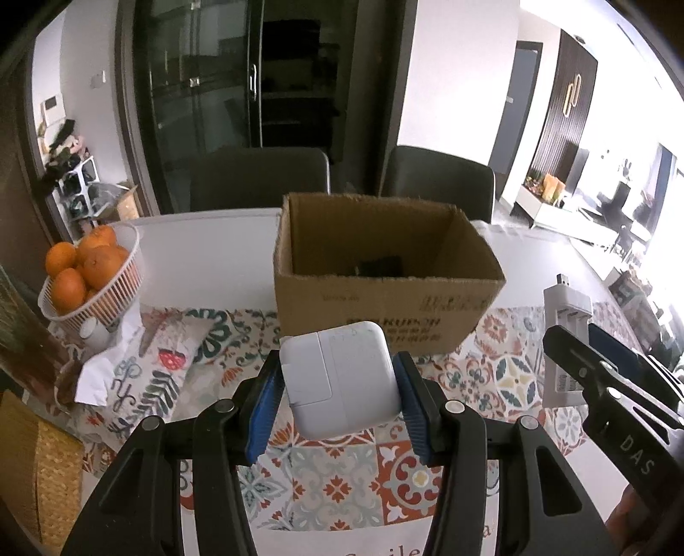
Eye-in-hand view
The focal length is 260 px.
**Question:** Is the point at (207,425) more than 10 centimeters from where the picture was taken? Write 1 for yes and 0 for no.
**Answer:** 0

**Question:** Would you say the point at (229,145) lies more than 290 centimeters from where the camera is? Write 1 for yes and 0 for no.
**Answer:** 0

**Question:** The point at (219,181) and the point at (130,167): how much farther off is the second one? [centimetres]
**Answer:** Along the optical axis, the point at (130,167) is offset behind the point at (219,181) by 51.8 centimeters.

